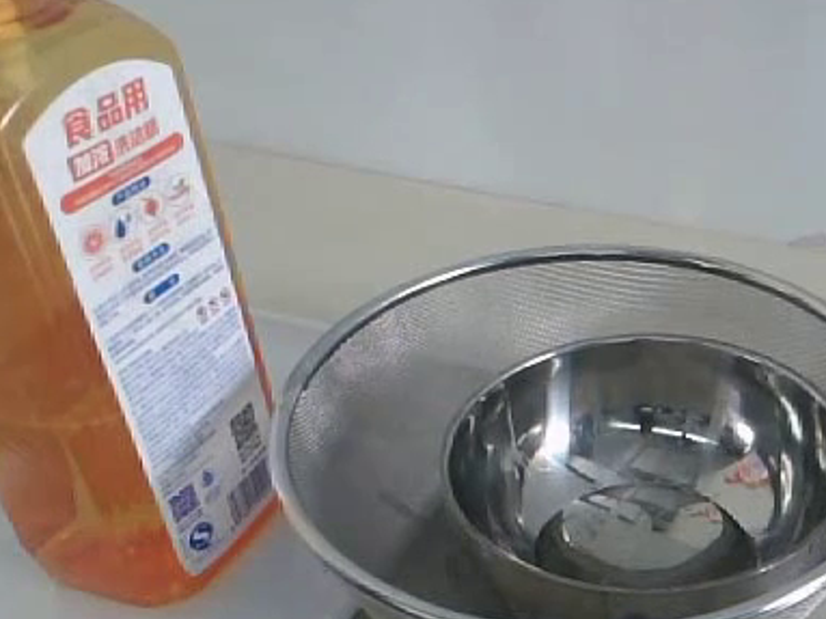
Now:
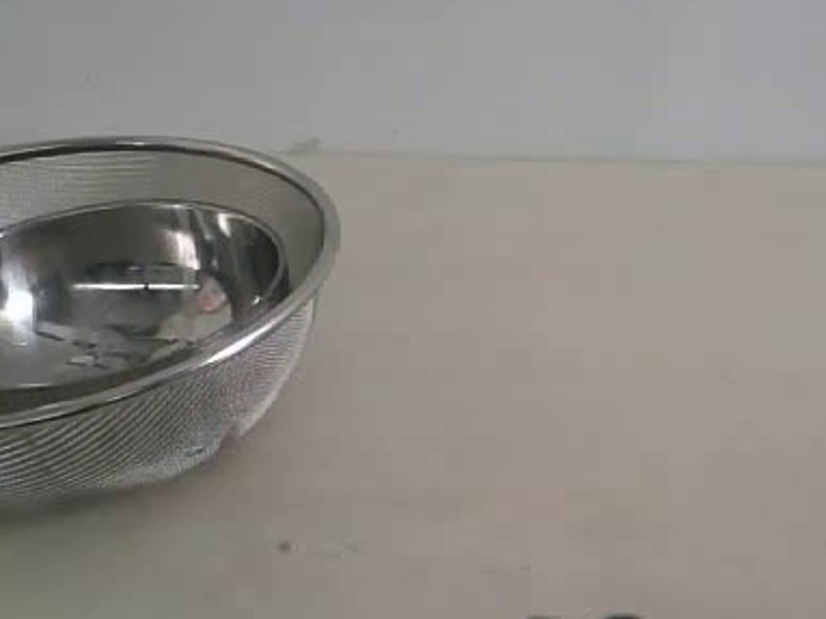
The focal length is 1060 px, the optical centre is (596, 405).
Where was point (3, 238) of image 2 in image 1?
[552, 359]
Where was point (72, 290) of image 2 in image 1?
[610, 428]
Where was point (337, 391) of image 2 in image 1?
out of view
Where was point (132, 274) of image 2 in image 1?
[672, 420]
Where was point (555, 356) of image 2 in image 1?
out of view
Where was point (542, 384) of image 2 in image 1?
out of view
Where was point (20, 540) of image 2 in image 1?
out of view
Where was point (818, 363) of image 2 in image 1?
out of view
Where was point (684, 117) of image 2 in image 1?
out of view
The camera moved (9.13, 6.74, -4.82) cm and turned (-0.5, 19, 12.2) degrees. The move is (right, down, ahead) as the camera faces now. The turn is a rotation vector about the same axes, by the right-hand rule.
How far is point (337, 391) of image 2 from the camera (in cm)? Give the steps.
In image 1: out of view, so can't triangulate
Depth ~ 47.1 cm
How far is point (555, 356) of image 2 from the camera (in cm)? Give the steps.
In image 1: out of view, so can't triangulate
Depth ~ 49.6 cm
